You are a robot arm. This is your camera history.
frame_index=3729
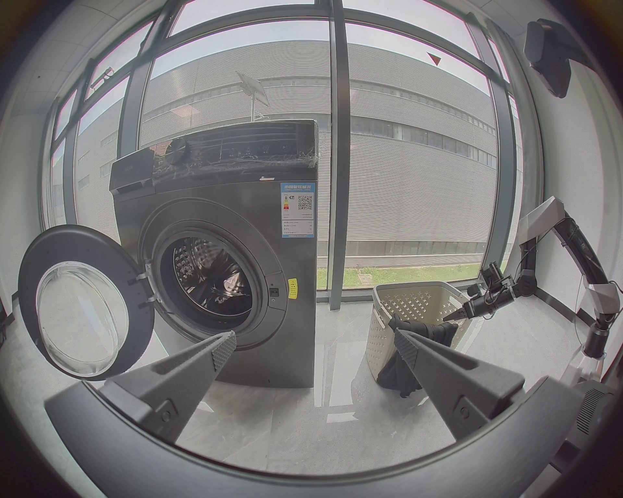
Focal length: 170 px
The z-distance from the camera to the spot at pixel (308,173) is 30.7cm.
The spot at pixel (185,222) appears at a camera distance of 33.6cm.
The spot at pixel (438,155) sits 84.2cm from the camera.
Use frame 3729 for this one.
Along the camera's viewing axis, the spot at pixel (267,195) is 31.6cm out.
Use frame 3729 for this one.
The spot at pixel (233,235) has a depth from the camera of 34.9cm.
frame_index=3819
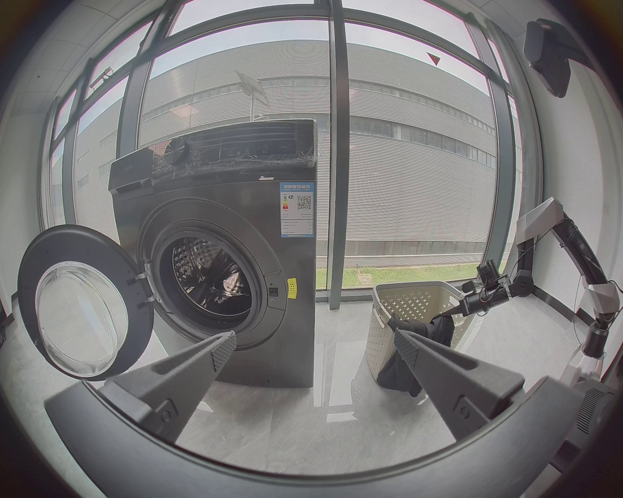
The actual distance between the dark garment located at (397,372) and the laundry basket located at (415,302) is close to 36.5cm.
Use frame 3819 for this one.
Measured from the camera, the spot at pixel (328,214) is 95.1cm away.
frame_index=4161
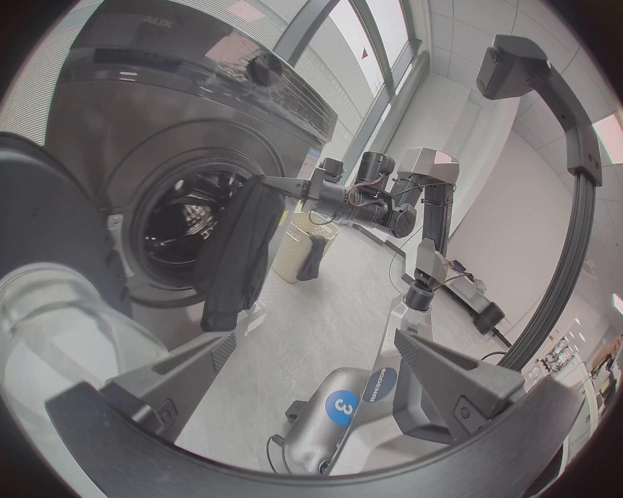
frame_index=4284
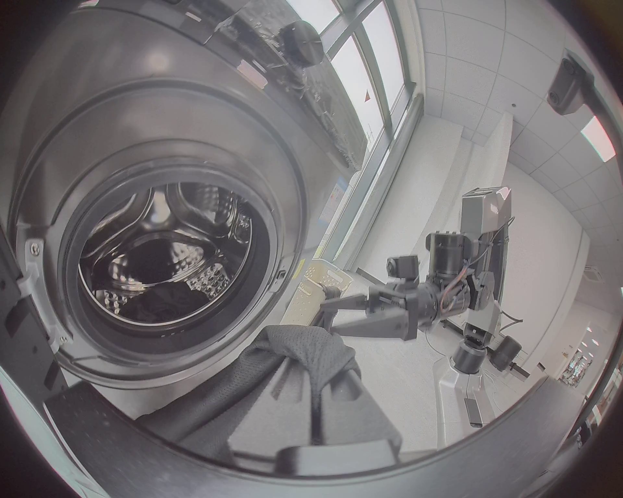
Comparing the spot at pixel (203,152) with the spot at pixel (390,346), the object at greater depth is the spot at pixel (390,346).
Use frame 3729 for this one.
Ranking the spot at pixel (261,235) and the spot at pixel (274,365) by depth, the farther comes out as the spot at pixel (274,365).
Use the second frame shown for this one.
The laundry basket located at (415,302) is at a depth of 67.1cm.
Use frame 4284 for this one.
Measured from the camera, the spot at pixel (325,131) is 22.9cm away.
